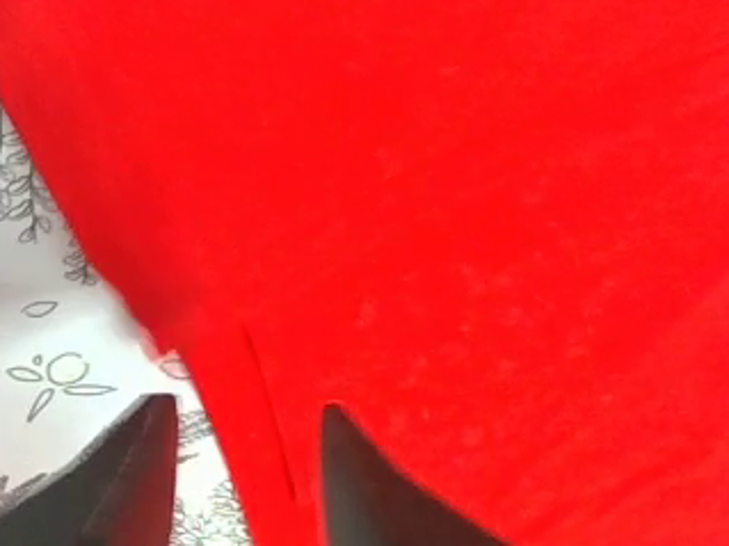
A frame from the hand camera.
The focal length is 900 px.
> depth from camera for the surface at (x=469, y=535)
Answer in centimetres.
It's 8.9cm away.
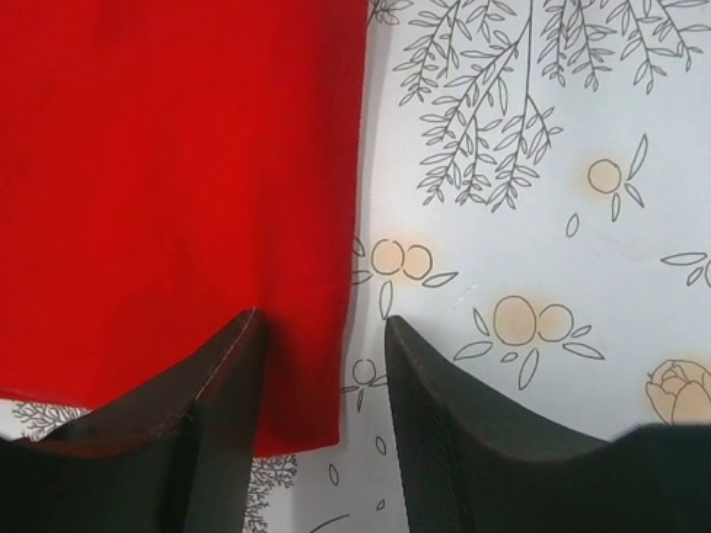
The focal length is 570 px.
> depth from camera for the surface at (x=91, y=281)
Answer in centimetres.
It's 15.9cm away.
